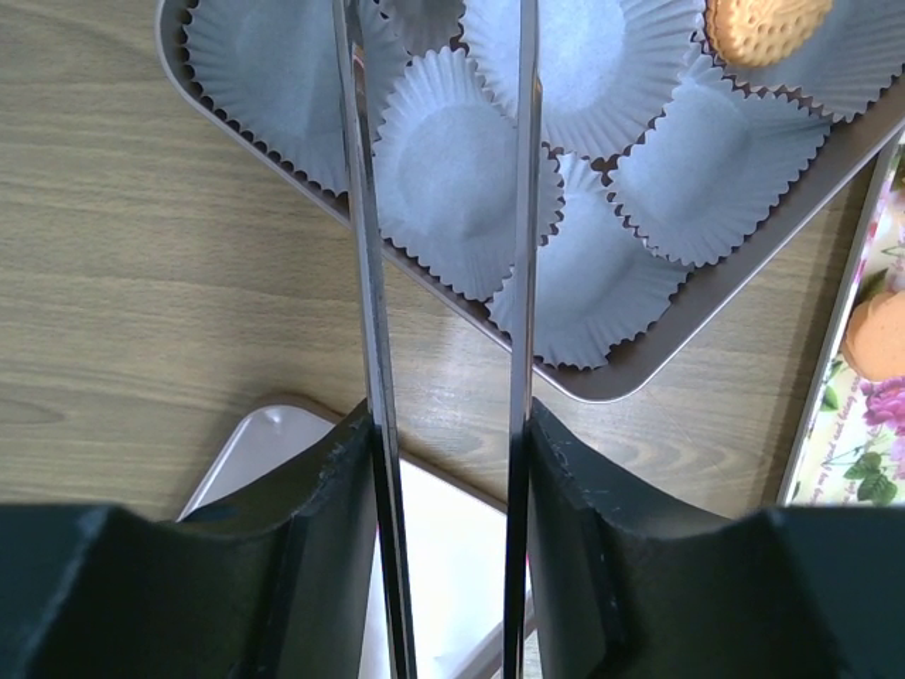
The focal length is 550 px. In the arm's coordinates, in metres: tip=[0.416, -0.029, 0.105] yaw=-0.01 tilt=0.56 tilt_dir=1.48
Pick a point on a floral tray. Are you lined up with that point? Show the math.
Floral tray: at (850, 442)
Where the gripper would land: (441, 316)
Error right in the image ≈ 0.200 m
Error up in the image ≈ -0.068 m
Image right, in the arm's axes = (cos(yaw), sin(yaw)) = (cos(-0.01), sin(-0.01)) = (1.000, -0.010)
Image up, in the arm's axes = (-sin(yaw), cos(yaw)) = (0.010, 1.000)
Move = error right × image right + error up × image up = 0.200 × (1.000, -0.010) + (-0.068) × (0.010, 1.000) = (0.199, -0.070) m
Target = tip + move = (0.416, -0.029) + (0.199, -0.070) = (0.615, -0.099) m
Distance to move = √(0.199² + (-0.070)²) = 0.211 m
Lined up (within 0.02 m)? 0.211 ≥ 0.02, so no
